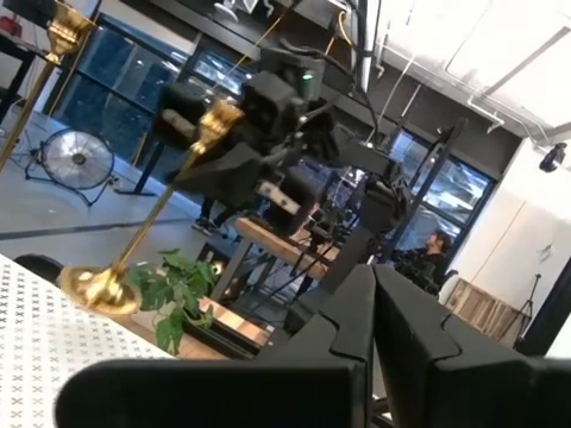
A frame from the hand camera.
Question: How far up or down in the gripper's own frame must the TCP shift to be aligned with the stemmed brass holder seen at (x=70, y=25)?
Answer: The up/down move of the end effector in its own frame that lines it up with the stemmed brass holder seen at (x=70, y=25) is 9.7cm up.

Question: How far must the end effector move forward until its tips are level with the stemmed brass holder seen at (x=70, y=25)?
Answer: The stemmed brass holder seen at (x=70, y=25) is 25.2cm ahead.

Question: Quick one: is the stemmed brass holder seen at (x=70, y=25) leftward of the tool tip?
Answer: yes

